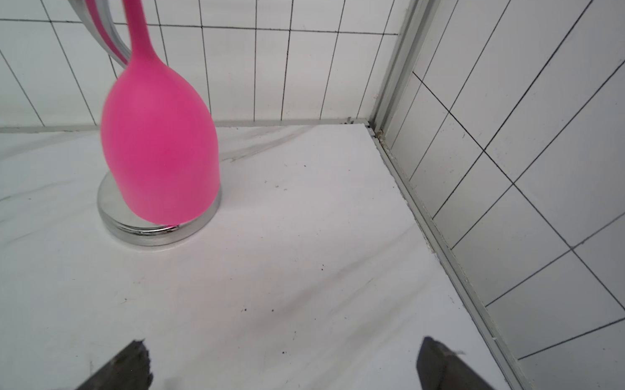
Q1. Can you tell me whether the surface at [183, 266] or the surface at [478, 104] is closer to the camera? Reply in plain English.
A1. Between the surface at [478, 104] and the surface at [183, 266], the nearer to the camera turns out to be the surface at [183, 266].

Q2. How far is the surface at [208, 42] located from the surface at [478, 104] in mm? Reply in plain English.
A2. The surface at [208, 42] and the surface at [478, 104] sit about 387 mm from each other.

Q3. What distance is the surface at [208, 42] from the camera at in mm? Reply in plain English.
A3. Along the camera's viewing axis, the surface at [208, 42] is 415 mm out.

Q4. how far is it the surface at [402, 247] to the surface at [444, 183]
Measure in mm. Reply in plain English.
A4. The direct distance between the surface at [402, 247] and the surface at [444, 183] works out to 134 mm.

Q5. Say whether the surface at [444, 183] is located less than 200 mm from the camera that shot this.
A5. No.

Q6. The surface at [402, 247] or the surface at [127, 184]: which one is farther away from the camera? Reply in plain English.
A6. Depth comparison of the surface at [402, 247] and the surface at [127, 184]: the farther is the surface at [402, 247].

